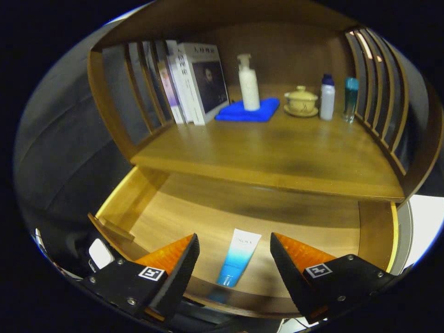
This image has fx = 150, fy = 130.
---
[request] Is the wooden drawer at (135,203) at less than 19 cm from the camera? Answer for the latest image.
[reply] No
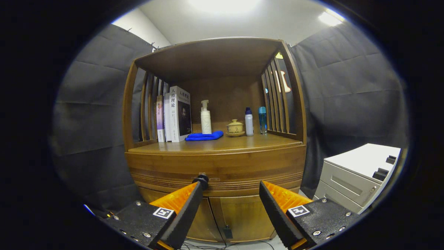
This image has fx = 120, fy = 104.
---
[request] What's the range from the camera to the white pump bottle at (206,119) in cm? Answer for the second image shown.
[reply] Around 54.4 cm.
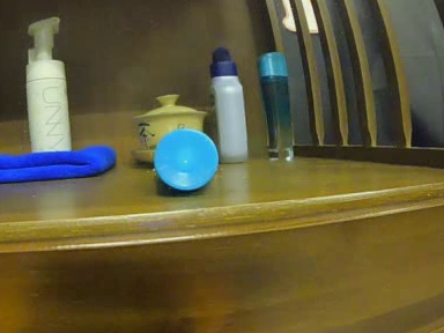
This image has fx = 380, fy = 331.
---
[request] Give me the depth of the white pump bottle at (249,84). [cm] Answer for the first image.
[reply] About 32.4 cm.
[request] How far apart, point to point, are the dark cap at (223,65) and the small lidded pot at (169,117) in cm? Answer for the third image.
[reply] About 9.2 cm apart.
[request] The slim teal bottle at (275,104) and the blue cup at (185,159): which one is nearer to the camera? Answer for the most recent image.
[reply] The blue cup.
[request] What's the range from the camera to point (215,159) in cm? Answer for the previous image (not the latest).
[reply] Point (215,159) sits about 27.3 cm away.
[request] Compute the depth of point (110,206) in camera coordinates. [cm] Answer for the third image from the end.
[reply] 24.7 cm.
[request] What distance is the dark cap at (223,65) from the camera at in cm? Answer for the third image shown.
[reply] Approximately 39.6 cm.
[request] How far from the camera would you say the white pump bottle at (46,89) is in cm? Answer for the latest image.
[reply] Depth: 35.7 cm.
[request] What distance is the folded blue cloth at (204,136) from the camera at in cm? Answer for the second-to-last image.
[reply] It's about 49.1 cm away.
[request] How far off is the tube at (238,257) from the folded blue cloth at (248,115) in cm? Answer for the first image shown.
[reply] 33.7 cm or so.
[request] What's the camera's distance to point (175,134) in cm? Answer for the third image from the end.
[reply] Approximately 37.5 cm.
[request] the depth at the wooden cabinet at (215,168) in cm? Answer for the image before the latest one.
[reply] Depth: 27.3 cm.
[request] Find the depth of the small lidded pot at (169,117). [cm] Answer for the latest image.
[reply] Roughly 37.0 cm.
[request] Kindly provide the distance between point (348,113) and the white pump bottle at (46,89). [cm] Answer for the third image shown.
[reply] Just about 31.5 cm.
